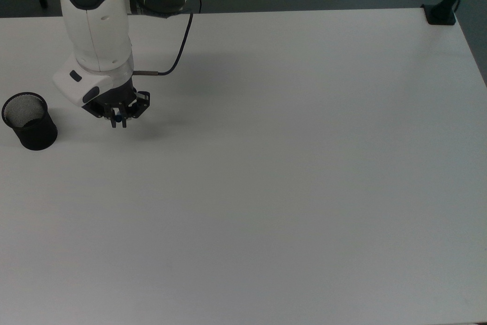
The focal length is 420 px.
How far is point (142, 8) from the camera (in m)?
0.614
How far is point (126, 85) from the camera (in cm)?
68.9
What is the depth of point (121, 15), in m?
0.551
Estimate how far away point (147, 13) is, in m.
0.630
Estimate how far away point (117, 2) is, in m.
0.530
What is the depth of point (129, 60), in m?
0.637
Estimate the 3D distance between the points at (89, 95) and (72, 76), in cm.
3.7
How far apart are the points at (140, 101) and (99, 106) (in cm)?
9.1
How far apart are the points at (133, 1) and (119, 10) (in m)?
0.070
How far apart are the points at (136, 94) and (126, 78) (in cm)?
9.2
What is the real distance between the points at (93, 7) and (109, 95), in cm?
19.1
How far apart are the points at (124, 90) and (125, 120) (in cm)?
12.9
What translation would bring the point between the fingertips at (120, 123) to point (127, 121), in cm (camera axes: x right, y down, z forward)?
1.9, -0.2, -1.9
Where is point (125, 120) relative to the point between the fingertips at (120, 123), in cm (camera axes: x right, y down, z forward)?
1.6, -0.1, -3.0
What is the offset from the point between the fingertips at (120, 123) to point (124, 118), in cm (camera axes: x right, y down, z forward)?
1.6, -0.5, -4.0
